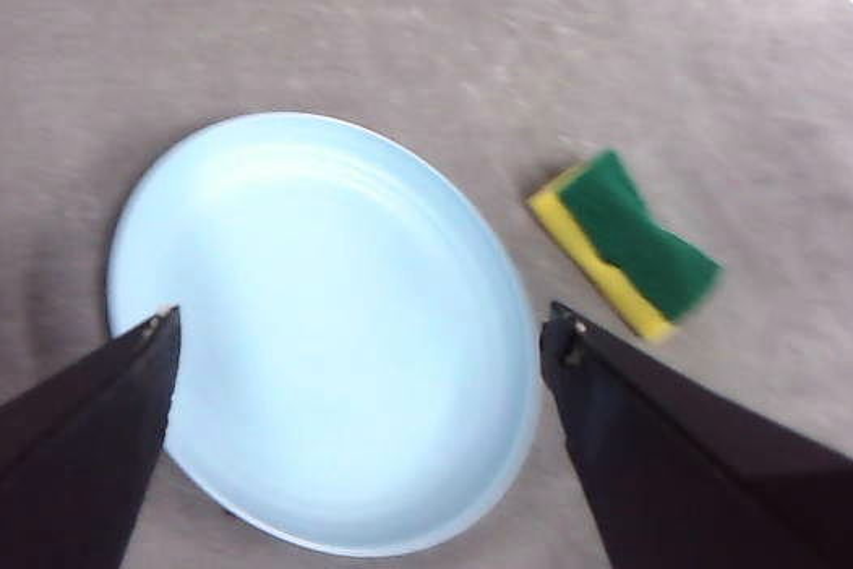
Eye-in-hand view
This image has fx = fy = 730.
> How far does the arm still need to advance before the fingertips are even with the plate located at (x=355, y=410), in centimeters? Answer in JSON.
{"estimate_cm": 16.8}
